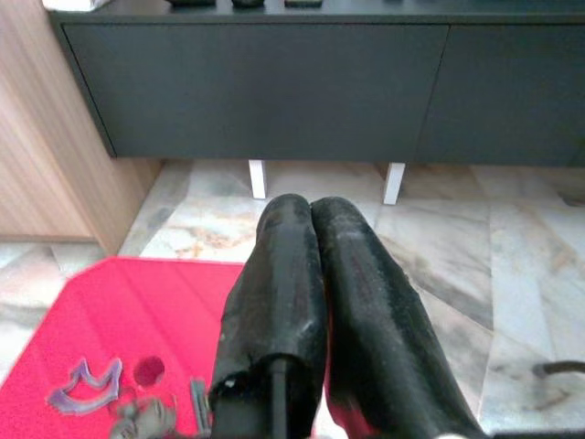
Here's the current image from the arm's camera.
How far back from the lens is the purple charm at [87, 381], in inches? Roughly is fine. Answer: 12
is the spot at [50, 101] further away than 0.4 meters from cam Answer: yes
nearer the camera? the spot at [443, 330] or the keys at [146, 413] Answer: keys at [146, 413]
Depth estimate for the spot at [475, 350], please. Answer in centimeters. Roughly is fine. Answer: 78
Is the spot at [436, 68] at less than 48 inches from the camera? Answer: yes
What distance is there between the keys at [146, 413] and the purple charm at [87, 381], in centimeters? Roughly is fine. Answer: 6
